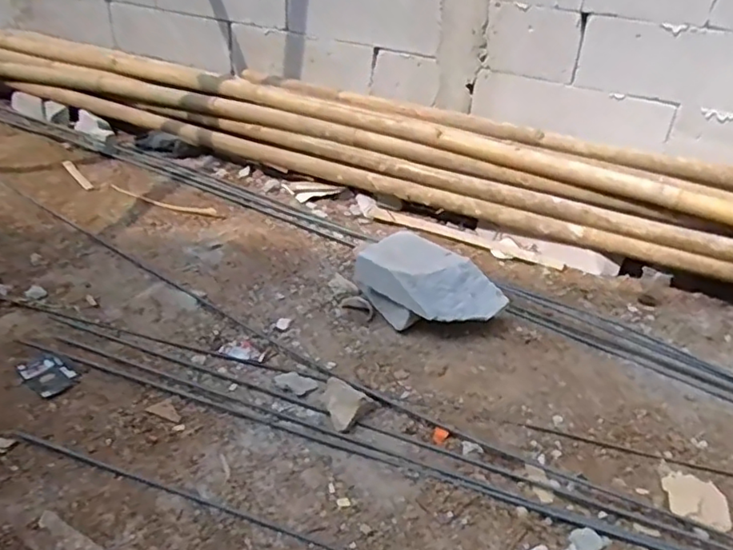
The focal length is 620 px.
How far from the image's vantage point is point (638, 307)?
1.618 metres

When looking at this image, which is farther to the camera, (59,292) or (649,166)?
(649,166)

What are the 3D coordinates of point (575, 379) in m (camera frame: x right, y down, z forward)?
(0.461, 0.230, 1.360)

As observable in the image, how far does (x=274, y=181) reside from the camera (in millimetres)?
2106

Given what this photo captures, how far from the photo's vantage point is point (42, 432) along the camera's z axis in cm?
119.0

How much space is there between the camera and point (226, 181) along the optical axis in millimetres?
2164

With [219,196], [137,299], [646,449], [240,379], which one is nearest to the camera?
[646,449]

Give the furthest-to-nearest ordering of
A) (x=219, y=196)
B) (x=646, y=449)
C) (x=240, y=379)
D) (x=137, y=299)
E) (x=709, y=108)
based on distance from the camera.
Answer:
(x=219, y=196) → (x=709, y=108) → (x=137, y=299) → (x=240, y=379) → (x=646, y=449)

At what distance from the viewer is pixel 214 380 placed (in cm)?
133.7

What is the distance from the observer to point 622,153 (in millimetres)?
1880

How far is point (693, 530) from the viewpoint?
1.048 m

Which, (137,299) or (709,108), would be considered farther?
(709,108)

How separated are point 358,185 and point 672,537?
1.346 m

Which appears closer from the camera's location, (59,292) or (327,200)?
(59,292)

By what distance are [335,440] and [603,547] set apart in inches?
19.66

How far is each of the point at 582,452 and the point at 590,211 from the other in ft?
2.631

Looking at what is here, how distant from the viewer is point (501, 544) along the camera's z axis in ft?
3.317

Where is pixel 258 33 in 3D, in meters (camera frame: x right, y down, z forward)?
(-0.459, -1.024, 2.613)

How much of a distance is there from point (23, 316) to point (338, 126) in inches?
43.46

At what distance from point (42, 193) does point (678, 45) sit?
2.092 m

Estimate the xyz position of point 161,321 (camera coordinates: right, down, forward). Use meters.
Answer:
(-0.502, 0.114, 1.500)

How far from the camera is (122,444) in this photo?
3.847ft

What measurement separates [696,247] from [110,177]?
190.3 centimetres
